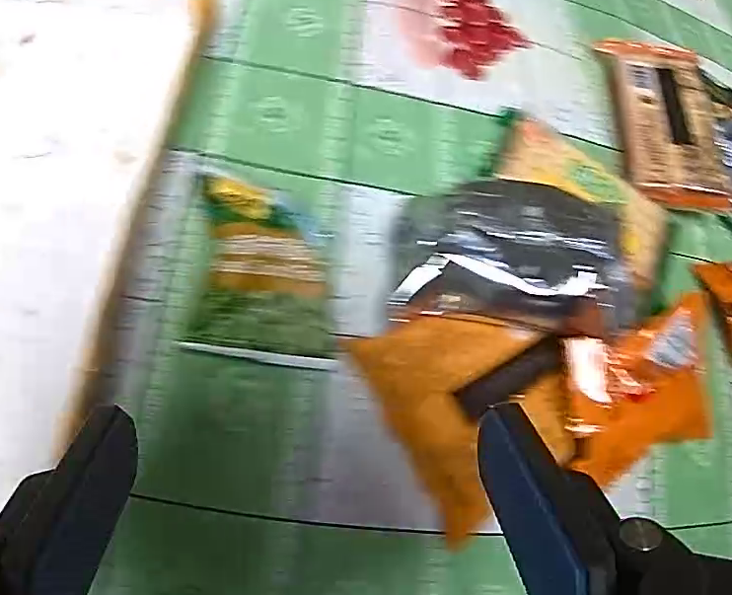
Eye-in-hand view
is pixel (441, 438) closer than 3.7 inches to the camera
no
distance from pixel (134, 205) to pixel (107, 496)? Use a full sentence.
From pixel (134, 205) to pixel (107, 496) it is 5.5 inches.
Please compute the straight-line distance between pixel (20, 583) and pixel (506, 571). Use a full sentence.
Taking depth into account, pixel (20, 583) and pixel (506, 571) are 6.8 inches apart.
Checking: how far is pixel (134, 205) from my camera right now? Use a full sentence.
The distance from the camera to pixel (134, 205) is 8.1 inches.
Answer this for the image: pixel (107, 496) closer to the camera than pixel (578, 371)?
yes
